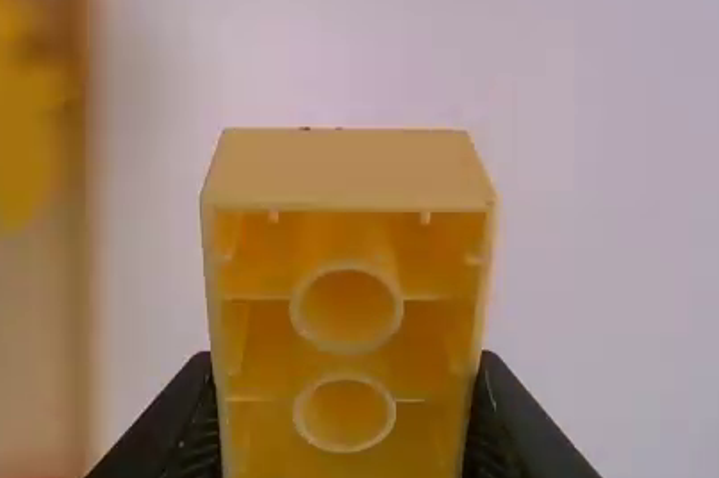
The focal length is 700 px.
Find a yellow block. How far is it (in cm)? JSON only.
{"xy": [347, 355], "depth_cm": 8.3}
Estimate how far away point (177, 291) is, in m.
0.197
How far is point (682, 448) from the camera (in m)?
0.300
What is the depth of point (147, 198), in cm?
18.8
